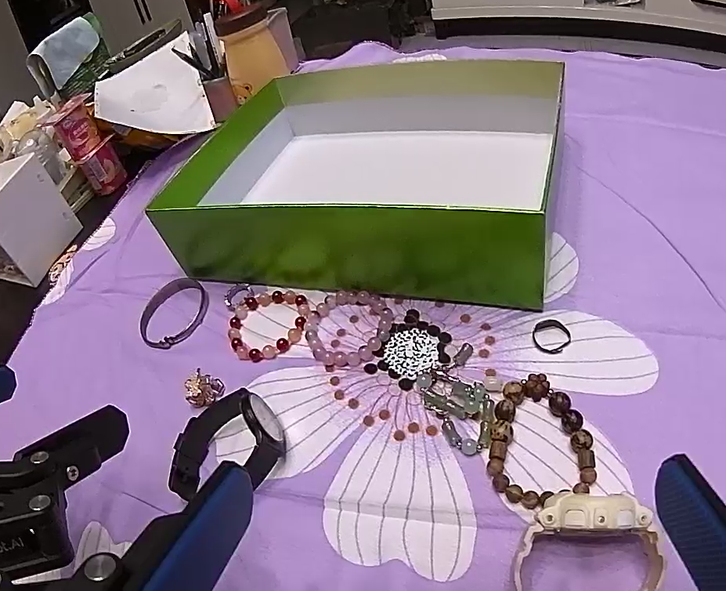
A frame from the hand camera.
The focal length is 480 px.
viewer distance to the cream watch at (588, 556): 0.174 m
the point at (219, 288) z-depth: 0.362 m
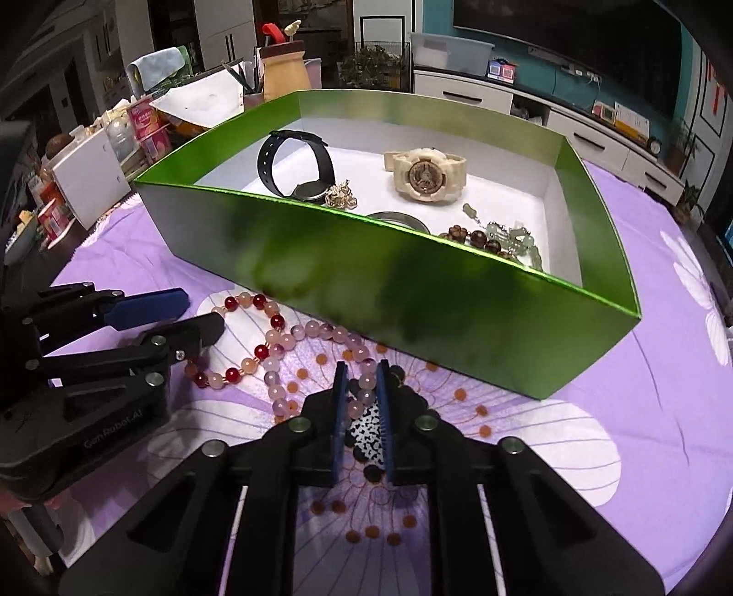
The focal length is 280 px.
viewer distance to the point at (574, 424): 0.105 m
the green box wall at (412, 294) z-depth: 0.100 m
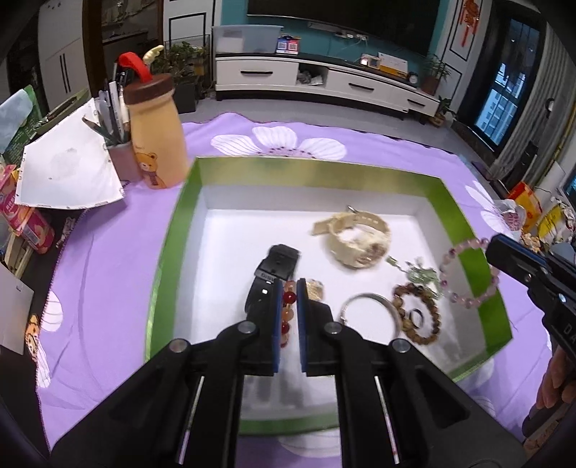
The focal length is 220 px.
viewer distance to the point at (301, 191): 0.227 m
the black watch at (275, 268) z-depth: 0.142 m
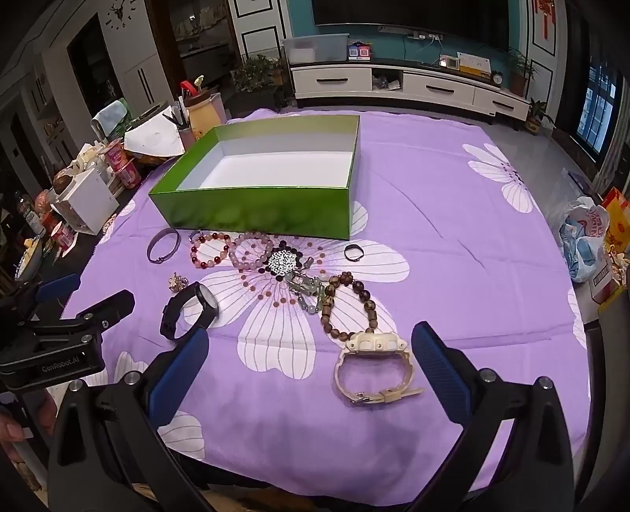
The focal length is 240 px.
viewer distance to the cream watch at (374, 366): 0.191 m
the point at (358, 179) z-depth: 0.348 m
